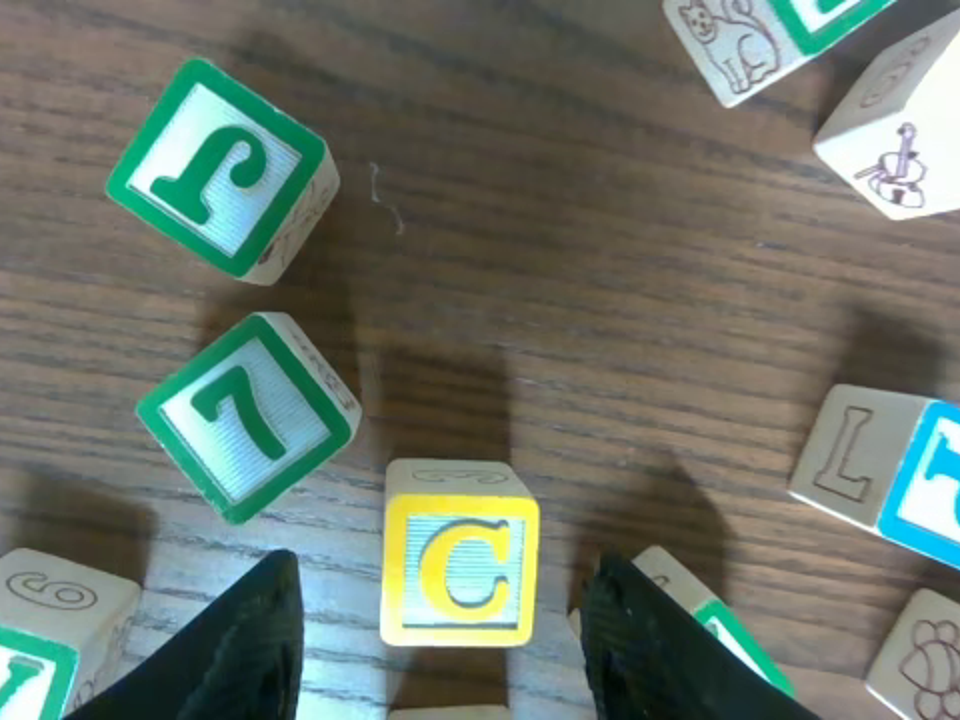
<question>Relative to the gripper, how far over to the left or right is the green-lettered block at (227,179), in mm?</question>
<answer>left 37mm</answer>
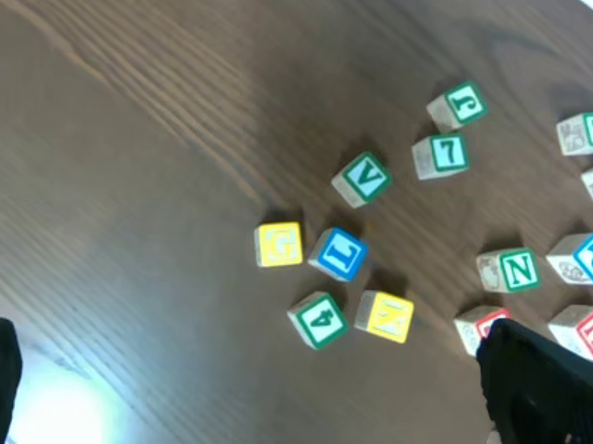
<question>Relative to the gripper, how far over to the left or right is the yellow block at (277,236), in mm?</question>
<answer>right 23mm</answer>
